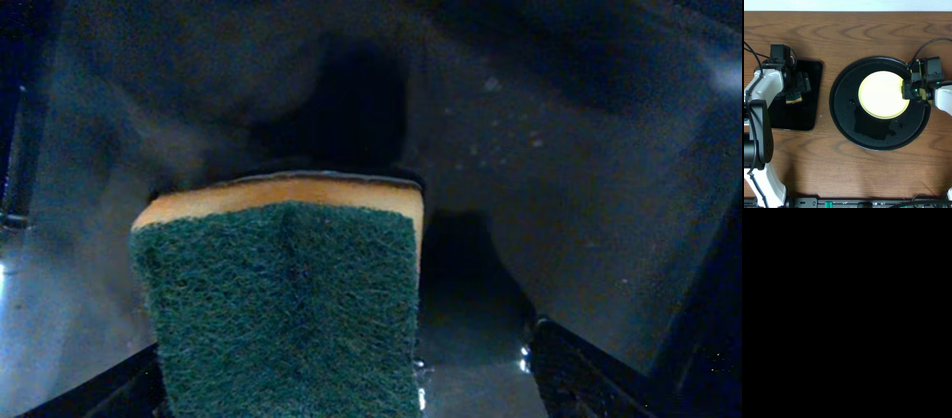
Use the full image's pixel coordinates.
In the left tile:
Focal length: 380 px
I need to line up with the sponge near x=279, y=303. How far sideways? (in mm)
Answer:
18 left
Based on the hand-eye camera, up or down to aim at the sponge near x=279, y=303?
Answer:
up
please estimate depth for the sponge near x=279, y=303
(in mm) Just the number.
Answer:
75
